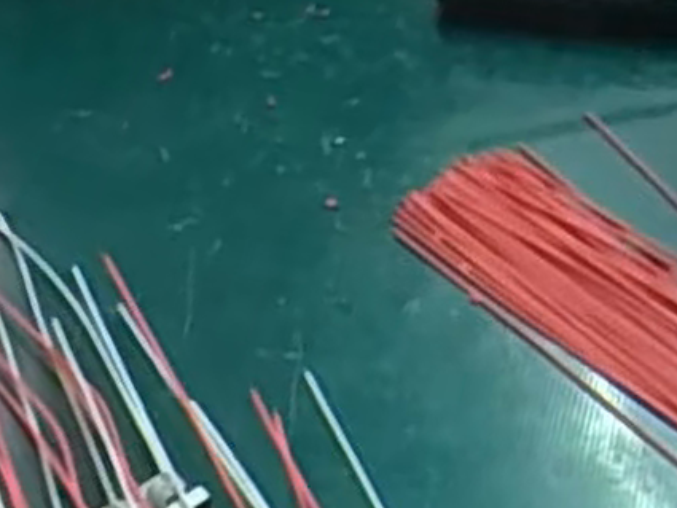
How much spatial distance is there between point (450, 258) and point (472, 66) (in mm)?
125

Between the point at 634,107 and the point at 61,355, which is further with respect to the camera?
the point at 634,107

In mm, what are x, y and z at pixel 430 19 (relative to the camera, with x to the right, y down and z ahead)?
(37, -94, 515)

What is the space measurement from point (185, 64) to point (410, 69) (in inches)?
3.43

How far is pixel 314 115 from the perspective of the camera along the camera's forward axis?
0.465 m

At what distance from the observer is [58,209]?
1.418 ft

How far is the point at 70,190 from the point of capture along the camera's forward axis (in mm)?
443

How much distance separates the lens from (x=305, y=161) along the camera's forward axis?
448mm

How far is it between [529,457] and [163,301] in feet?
0.418

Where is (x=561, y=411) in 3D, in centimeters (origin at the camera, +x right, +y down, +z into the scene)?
(6.0, 4.3, 34.5)

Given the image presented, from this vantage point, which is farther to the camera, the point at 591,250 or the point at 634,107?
the point at 634,107

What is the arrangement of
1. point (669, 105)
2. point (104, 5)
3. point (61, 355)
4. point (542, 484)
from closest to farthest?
point (542, 484) < point (61, 355) < point (669, 105) < point (104, 5)

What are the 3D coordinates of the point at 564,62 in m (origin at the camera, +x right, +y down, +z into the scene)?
(0.086, -0.073, 0.490)

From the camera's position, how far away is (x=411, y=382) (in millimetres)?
360

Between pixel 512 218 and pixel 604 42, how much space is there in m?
0.118

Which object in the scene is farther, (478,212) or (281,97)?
(281,97)

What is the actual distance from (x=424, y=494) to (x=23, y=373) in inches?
4.70

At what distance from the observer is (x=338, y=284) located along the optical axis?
0.395 metres

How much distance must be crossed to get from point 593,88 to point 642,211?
9.0cm

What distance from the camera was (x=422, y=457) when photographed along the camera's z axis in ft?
1.110

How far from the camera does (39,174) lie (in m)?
0.450

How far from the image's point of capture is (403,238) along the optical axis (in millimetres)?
410

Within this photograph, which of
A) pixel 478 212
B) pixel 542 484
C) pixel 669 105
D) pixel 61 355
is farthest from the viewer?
pixel 669 105
